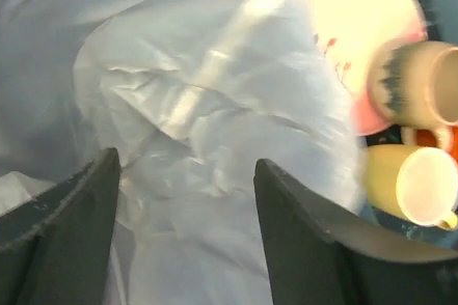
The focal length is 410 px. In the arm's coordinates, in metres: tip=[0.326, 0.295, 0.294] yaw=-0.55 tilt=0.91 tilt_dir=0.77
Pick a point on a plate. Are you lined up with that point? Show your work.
Plate: at (360, 15)
Where the gripper would land if it went straight down: (121, 140)
Gap right in the image ≈ 0.306 m
Gap up in the image ≈ 0.138 m
Image right, in the arm's axes = (cos(yaw), sin(yaw)) = (cos(-0.55), sin(-0.55)) = (0.853, -0.523)
Image up, in the arm's axes = (-sin(yaw), cos(yaw)) = (0.523, 0.853)
Move = gap right * image right + gap up * image up = 0.306 * (0.853, -0.523) + 0.138 * (0.523, 0.853) = (0.333, -0.042) m
New position = tip + move = (0.326, 0.295) + (0.333, -0.042) = (0.659, 0.253) m
Distance to move = sqrt(0.333^2 + (-0.042)^2) = 0.336 m
Lined up (within 0.02 m)? 0.336 >= 0.02, so no
